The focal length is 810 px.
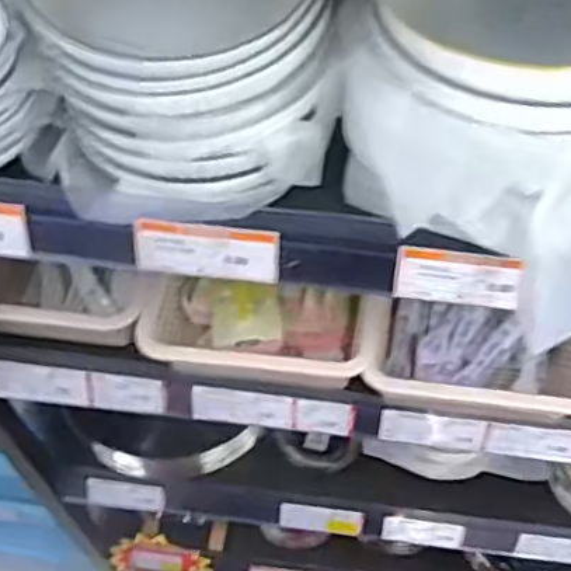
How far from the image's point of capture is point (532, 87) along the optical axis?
44.8 cm

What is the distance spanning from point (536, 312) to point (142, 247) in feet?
0.86

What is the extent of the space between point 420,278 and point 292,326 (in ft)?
0.71

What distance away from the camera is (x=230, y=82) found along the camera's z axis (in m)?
0.49

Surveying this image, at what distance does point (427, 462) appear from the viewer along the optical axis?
871 mm

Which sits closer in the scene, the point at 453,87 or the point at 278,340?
the point at 453,87

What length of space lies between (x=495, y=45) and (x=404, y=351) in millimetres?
301

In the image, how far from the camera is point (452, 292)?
538 mm

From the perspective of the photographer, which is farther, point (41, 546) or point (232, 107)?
point (41, 546)

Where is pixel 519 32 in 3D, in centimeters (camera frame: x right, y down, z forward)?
(13.9, -14.8, 49.7)

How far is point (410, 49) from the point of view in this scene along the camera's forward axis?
46.9 centimetres

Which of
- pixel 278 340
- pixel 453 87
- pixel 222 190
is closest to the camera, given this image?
pixel 453 87

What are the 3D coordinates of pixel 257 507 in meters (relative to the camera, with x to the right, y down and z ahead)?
(-0.034, 0.269, 0.956)

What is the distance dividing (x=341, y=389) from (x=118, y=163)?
290mm

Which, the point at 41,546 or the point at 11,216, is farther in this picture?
the point at 41,546

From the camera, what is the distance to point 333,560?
1.16 meters

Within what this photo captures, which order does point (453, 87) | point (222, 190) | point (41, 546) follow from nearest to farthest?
point (453, 87) → point (222, 190) → point (41, 546)

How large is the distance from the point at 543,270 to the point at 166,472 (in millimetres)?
667

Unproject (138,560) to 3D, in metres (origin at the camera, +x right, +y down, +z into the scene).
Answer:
(-0.224, 0.418, 1.193)

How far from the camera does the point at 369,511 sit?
936mm

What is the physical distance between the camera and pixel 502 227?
0.47 meters

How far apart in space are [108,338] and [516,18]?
42.3 cm

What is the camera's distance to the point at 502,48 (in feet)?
1.61
